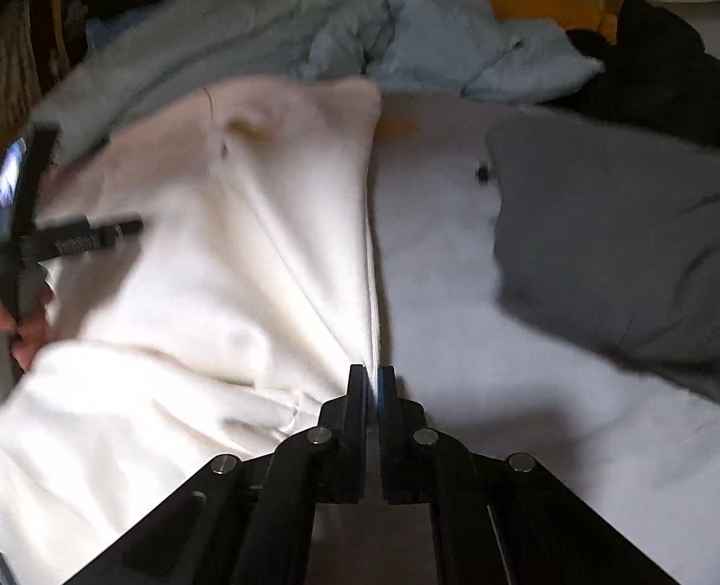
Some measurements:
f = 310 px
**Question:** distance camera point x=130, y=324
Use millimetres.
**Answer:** 140 mm.

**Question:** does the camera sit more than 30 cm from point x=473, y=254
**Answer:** Nope.

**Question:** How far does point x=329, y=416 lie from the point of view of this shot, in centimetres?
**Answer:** 9.3 cm.

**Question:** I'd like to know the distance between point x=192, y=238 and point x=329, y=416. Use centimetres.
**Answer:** 15.1 cm.

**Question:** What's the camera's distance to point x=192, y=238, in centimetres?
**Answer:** 17.9 cm.

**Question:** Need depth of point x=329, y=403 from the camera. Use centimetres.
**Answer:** 10.0 cm.

